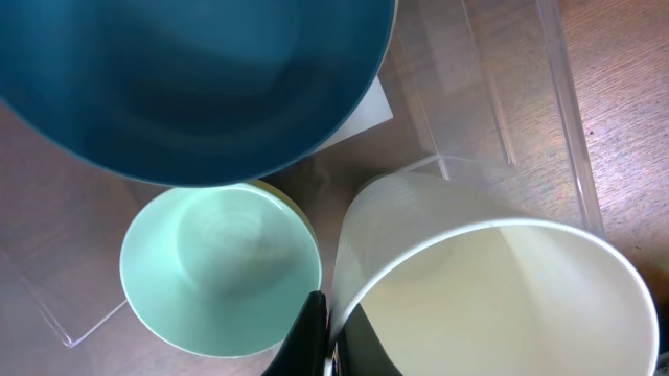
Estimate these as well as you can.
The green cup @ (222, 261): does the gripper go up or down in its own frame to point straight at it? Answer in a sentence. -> To aim directly at the green cup @ (222, 261), the end effector must shift, in its own frame, down.
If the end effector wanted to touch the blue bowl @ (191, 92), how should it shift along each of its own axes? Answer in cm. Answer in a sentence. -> 9.0 cm to the left, 3.3 cm up and 14.8 cm forward to get there.
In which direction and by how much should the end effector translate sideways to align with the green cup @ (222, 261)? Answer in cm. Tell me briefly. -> About 8.4 cm to the left, I think.
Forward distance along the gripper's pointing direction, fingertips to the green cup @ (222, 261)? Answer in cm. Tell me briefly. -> About 13.1 cm, forward only.
